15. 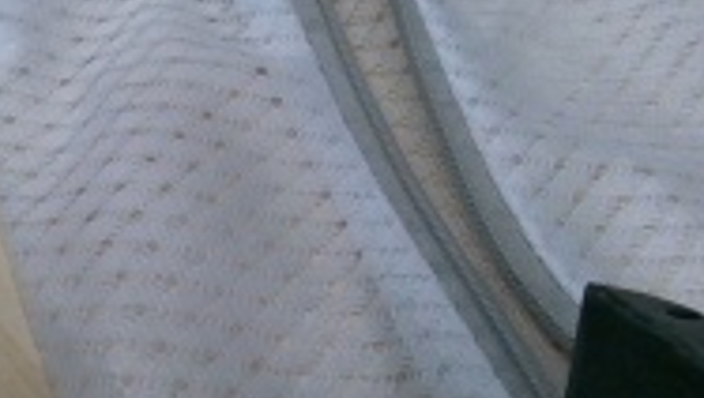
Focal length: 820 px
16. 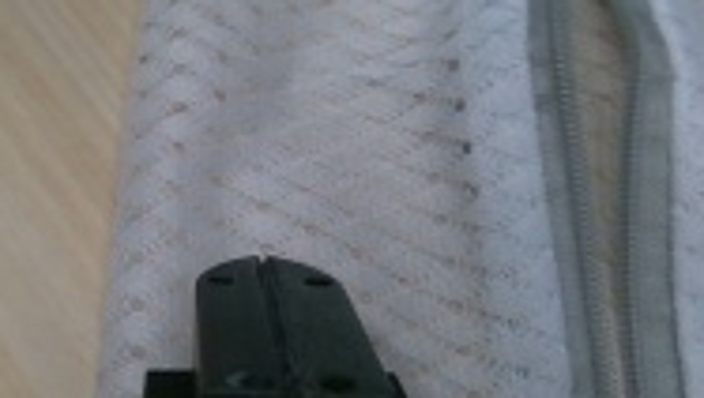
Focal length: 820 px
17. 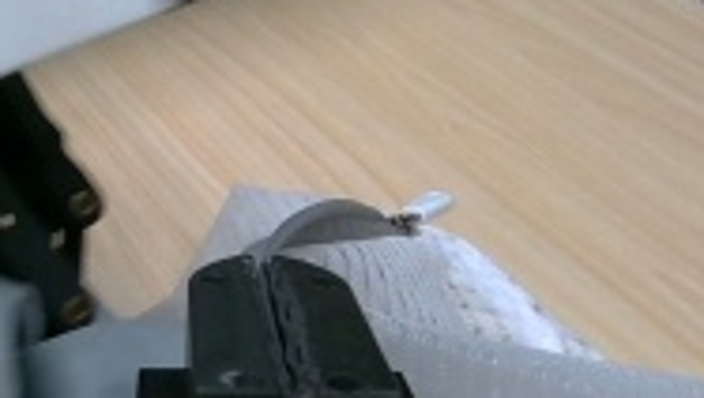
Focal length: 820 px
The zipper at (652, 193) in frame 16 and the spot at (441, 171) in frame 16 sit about 3.0 cm from each other.
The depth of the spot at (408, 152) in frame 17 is 34.5 cm.
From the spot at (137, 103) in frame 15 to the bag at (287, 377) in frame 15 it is 5.8 cm.
